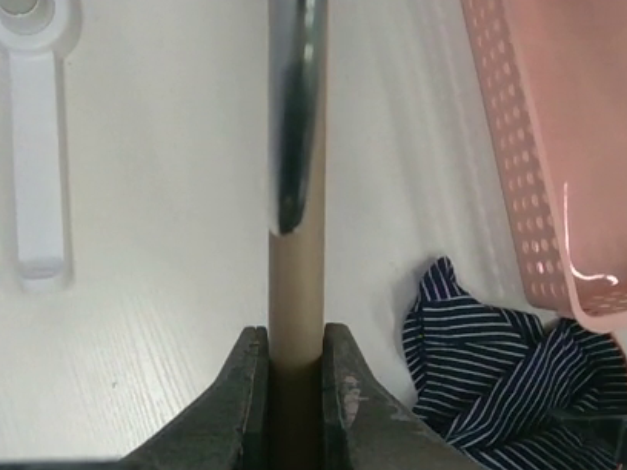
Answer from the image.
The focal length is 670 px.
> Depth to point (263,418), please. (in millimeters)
91
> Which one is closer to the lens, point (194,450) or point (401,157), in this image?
point (194,450)
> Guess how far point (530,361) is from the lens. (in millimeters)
459
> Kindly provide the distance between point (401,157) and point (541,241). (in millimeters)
115
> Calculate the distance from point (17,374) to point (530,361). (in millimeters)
349
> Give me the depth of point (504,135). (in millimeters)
464
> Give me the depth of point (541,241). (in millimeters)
440
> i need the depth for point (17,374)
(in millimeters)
440
